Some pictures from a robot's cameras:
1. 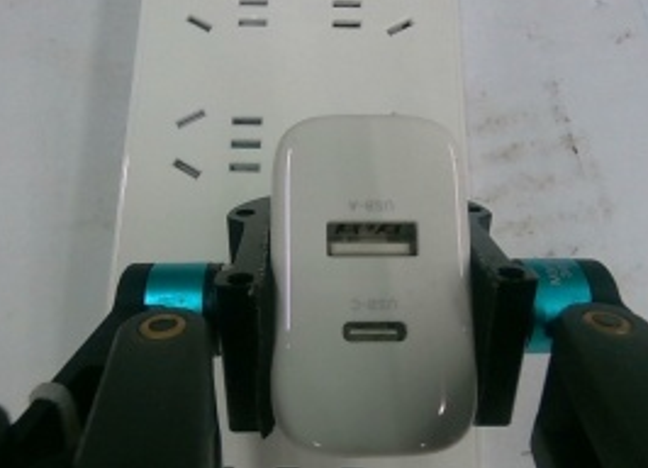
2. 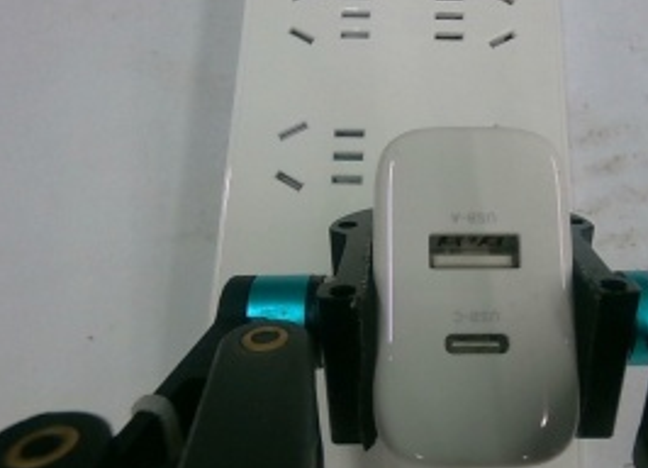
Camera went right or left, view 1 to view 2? left
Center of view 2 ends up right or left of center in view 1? left
